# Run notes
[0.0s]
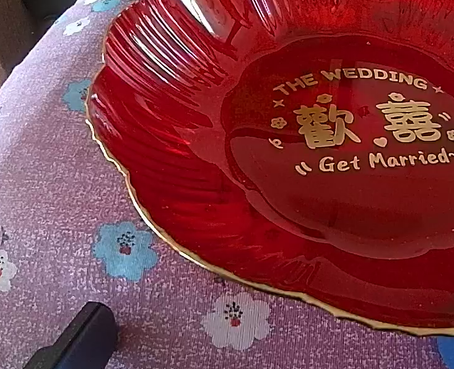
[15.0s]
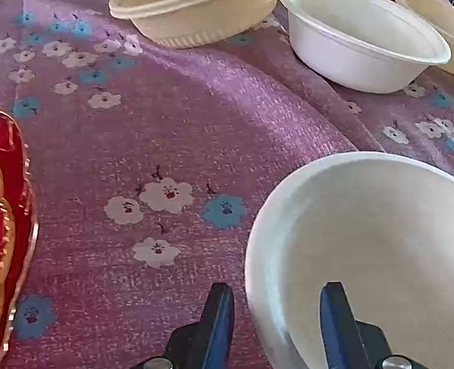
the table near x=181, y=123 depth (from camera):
9.1 in
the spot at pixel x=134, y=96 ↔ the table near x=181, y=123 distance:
1.6 in
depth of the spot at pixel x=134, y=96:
9.6 in
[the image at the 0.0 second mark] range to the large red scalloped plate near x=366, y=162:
5.4 in
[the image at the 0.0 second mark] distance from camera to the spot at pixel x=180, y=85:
5.7 in
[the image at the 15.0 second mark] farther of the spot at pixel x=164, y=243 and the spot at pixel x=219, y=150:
the spot at pixel x=219, y=150
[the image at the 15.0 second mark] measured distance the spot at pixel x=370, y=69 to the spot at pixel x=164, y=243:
7.3 in
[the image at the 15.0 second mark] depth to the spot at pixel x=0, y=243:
5.1 in
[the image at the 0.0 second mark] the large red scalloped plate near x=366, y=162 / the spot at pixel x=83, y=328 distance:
4.5 in
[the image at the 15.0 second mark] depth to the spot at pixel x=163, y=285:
6.3 in
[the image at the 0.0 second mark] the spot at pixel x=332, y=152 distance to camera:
5.6 in
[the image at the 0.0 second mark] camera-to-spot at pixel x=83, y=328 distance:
3.7 in
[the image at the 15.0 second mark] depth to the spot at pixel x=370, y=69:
9.8 in
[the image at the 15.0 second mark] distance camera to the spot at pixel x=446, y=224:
6.1 in
